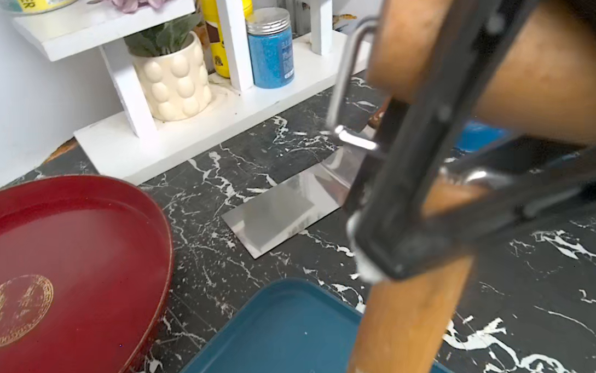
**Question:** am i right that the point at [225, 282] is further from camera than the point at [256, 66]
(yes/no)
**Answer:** No.

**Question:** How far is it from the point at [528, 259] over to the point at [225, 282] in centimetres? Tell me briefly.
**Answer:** Roughly 26.9 cm in a straight line.

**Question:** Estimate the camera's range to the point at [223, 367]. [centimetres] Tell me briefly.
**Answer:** Depth: 26.4 cm.

